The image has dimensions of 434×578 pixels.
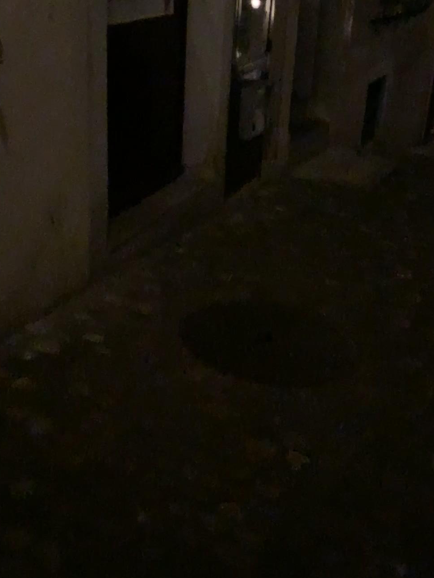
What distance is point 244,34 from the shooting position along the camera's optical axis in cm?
419

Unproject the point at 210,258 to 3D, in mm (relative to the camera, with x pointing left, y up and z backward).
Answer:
(32, 151, -3519)

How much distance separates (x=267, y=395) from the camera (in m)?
2.42

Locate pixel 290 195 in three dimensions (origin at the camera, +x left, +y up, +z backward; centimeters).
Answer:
(-50, 64, -478)

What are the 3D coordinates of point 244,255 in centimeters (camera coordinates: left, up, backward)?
(-14, 17, -363)

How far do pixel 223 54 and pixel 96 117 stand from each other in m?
1.22

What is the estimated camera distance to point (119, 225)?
11.4ft

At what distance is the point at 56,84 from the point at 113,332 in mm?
934

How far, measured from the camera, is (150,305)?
116 inches

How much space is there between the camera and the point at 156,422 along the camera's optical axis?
221 cm

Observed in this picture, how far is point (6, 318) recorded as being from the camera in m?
2.57

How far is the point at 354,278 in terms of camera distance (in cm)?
352

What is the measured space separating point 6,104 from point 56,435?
1.05 m

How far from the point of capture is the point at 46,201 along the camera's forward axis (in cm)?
263

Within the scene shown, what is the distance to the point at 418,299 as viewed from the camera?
3.34 meters

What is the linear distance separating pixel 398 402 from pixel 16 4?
1.82 meters
